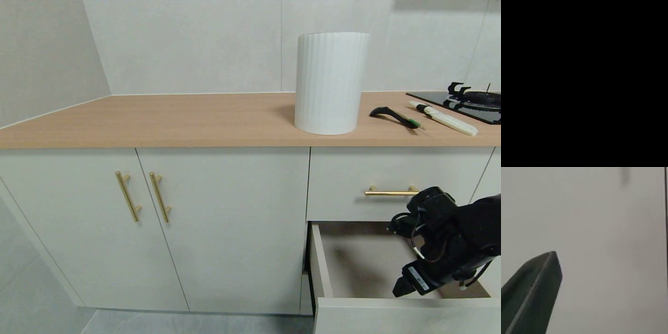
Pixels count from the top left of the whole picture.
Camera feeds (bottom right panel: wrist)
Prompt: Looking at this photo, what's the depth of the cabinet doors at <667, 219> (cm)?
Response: 52.5 centimeters

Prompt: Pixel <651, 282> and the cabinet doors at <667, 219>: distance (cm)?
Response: 12.6 centimeters

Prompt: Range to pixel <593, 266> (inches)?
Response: 23.7 inches

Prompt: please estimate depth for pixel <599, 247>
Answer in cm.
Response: 57.7 centimeters

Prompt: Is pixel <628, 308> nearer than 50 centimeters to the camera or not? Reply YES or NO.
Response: NO

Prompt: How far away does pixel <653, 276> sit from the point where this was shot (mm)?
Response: 590 millimeters

